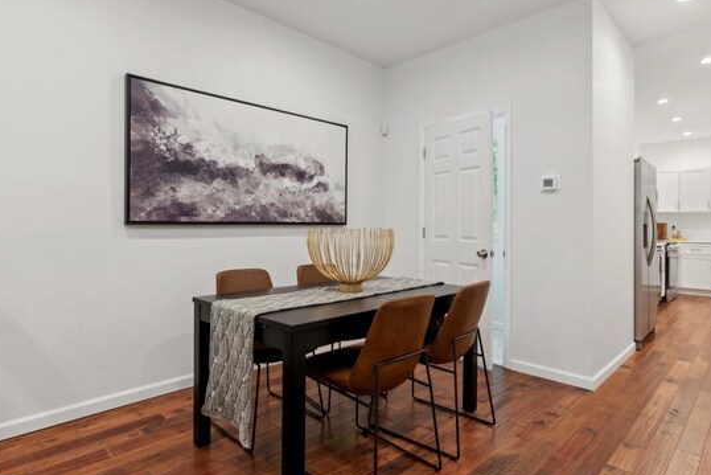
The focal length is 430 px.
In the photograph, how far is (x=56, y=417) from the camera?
2.44m

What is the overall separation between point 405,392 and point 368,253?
3.87ft

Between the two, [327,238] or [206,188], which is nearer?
[327,238]

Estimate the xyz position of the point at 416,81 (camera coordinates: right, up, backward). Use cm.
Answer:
(61, 155, -420)

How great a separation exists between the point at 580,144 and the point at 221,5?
2.83 meters

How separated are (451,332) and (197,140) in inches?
82.7

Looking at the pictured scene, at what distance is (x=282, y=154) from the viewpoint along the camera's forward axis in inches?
137

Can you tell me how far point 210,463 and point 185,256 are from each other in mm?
1404

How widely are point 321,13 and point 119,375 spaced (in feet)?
9.80

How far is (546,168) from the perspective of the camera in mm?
3292

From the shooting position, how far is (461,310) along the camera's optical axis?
2193 millimetres

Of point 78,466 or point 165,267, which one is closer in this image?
point 78,466

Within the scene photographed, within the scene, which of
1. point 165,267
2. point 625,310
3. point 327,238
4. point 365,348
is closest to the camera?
point 365,348

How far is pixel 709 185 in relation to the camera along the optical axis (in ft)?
23.7

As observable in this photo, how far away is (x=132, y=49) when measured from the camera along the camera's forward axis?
2.68 m

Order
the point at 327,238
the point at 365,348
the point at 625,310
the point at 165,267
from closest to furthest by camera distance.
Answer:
the point at 365,348, the point at 327,238, the point at 165,267, the point at 625,310

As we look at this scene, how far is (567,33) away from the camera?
3151mm

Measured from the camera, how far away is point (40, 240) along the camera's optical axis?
2.36m

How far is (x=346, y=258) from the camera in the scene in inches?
91.9

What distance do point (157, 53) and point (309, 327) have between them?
2215mm

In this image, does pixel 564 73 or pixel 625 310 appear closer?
pixel 564 73

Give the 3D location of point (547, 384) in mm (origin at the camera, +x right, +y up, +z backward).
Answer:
(1404, -1068, -3178)

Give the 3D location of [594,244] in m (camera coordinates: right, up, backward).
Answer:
(1.70, -0.04, -3.08)
